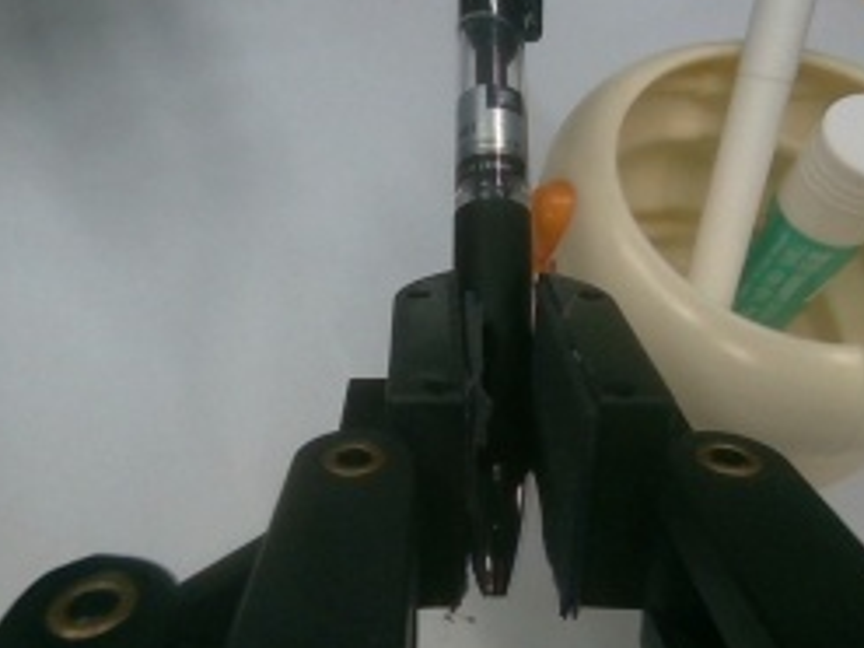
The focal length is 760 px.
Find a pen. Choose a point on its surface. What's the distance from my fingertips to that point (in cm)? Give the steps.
Where the fingertips would meet: at (482, 344), depth: about 11.2 cm
Pen: at (491, 148), depth: about 12.1 cm
Ahead = object depth - fingertip depth = 12.1 - 11.2 = 0.9 cm
Right of the fingertips: about 0.2 cm
Down from the fingertips: about -3.1 cm
Distance = sqrt(ahead^2 + right^2 + down^2) = sqrt(0.9^2 + 0.2^2 + (-3.1)^2) = 3.2 cm
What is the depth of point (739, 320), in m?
0.141
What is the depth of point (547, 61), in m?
0.315
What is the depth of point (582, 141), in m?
0.166
